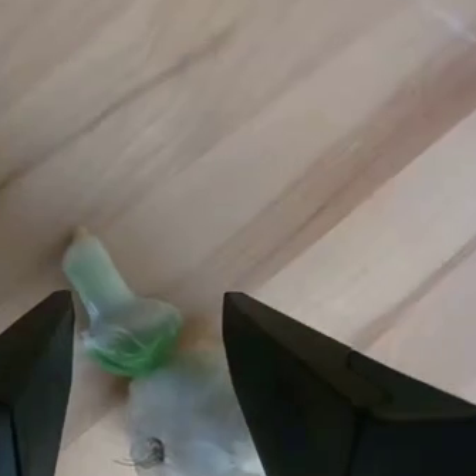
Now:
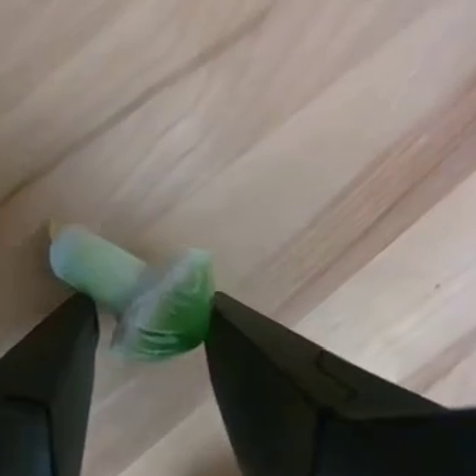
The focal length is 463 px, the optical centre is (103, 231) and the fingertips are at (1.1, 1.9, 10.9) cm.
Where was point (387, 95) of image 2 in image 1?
[323, 108]
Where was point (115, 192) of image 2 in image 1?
[95, 184]
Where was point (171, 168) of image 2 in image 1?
[143, 165]
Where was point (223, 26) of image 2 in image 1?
[190, 45]
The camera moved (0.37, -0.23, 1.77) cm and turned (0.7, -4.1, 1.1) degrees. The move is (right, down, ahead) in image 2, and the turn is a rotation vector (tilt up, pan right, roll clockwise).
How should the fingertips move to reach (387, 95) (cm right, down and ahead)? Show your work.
In image 1: (323, 108)
Lens distortion: small
Without the rotation = (323, 108) rotated by (-0.7, 4.1, -1.1) degrees = (362, 105)
Shift in x = 362 − 387 = -25 px
Pixels from centre = 362 − 103 = 259 px
Depth = (focal length × move right − pixels from centre × move ahead) ÷ shift = (463 × 0.37 − 259 × 1.77) ÷ (-25) = (171.31 − 458.43) ÷ (-25) = -287.12 ÷ (-25) = 11.5 cm
Right of the camera = (x − centre x) × depth ÷ focal length = (387 − 103) × 11.5 ÷ 463 = 7.1 cm
Down from the camera = (y − centre y) × depth ÷ focal length = (95 − 231) × 11.5 ÷ 463 = -3.4 cm
Offset = (right, down, depth) − fingertips = (7.1, -3.4, 11.5) − (1.1, 1.9, 10.9) = (6.0, -5.3, 0.6) cm
Is that point where the fingertips would close? no
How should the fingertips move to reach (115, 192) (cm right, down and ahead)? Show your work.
In image 1: (95, 184)
Lens distortion: small
Without the rotation = (95, 184) rotated by (-0.7, 4.1, -1.1) degrees = (127, 189)
Shift in x = 127 − 115 = 12 px
Pixels from centre = 127 − 103 = 24 px
Depth = (focal length × move right − pixels from centre × move ahead) ÷ shift = (463 × 0.37 − 24 × 1.77) ÷ 12 = (171.31 − 42.48) ÷ 12 = 128.83 ÷ 12 = 10.7 cm
Right of the camera = (x − centre x) × depth ÷ focal length = (115 − 103) × 10.7 ÷ 463 = 0.3 cm
Down from the camera = (y − centre y) × depth ÷ focal length = (192 − 231) × 10.7 ÷ 463 = -0.9 cm
Offset = (right, down, depth) − fingertips = (0.3, -0.9, 10.7) − (1.1, 1.9, 10.9) = (-0.8, -2.8, -0.2) cm
Is that point where the fingertips would close? no
